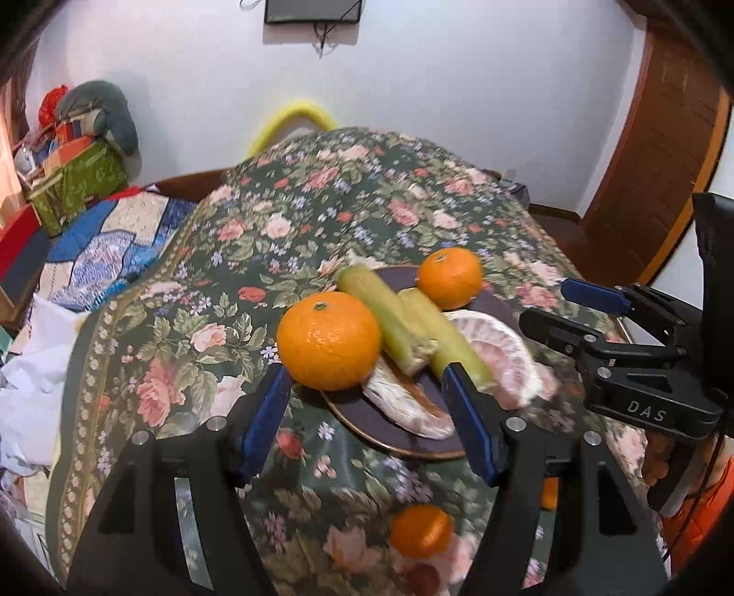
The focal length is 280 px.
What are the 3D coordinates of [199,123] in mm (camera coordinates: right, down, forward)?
(-813, -831, 988)

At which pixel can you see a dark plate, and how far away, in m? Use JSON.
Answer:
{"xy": [367, 420], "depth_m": 0.174}

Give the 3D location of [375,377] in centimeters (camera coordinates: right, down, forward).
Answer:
(0.5, 5.5, 18.4)

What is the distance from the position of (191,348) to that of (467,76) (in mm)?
1545

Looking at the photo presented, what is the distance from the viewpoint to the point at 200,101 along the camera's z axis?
2.980ft

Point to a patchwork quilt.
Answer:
(115, 239)

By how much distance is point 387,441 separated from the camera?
16.2 centimetres

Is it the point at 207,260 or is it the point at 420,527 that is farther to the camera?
the point at 207,260

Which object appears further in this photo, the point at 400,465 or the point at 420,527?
the point at 400,465

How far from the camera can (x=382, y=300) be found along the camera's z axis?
0.207 meters

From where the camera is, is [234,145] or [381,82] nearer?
[381,82]

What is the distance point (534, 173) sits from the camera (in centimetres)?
152.0

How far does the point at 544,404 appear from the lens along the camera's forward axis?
19.9 cm

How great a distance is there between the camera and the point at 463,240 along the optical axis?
377 mm

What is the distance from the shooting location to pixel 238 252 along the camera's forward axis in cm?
33.4

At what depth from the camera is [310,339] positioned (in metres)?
0.155

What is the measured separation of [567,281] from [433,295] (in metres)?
0.116

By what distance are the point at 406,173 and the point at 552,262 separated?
287 mm

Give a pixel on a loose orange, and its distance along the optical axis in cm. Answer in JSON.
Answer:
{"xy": [420, 532], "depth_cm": 11.6}

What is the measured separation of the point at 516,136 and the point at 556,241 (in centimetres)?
75.3

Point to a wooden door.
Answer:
(665, 151)

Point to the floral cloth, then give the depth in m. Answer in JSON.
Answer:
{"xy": [367, 206], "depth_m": 0.380}
